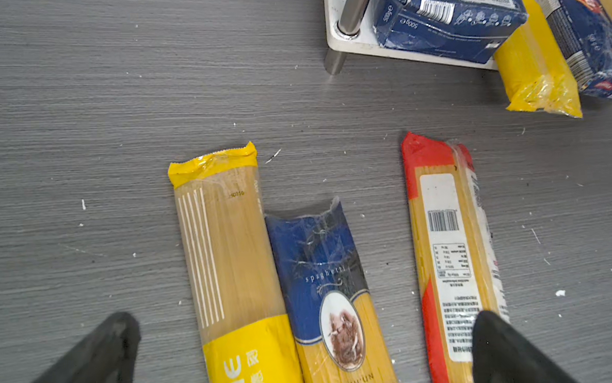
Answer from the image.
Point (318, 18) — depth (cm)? Approximately 46.6 cm
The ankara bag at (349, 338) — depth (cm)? Approximately 31.2 cm
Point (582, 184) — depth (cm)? Approximately 45.3 cm
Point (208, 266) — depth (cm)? Approximately 30.6 cm
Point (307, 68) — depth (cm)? Approximately 43.1 cm
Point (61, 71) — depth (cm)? Approximately 36.4 cm
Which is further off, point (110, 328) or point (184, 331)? Point (184, 331)
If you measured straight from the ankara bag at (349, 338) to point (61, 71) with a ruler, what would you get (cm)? Approximately 39.2 cm
